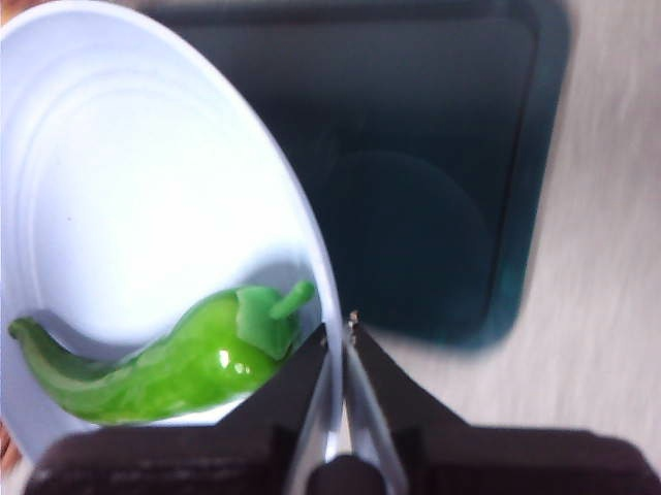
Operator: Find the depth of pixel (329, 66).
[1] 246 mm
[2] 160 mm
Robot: 1
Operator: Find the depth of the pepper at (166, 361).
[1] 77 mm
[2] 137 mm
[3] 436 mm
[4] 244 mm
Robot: 2
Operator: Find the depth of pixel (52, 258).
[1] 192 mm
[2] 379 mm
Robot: 1
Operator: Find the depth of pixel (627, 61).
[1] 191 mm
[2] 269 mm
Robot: 1
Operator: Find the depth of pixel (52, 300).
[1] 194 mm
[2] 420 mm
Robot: 1
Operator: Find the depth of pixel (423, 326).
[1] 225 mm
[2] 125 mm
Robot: 1
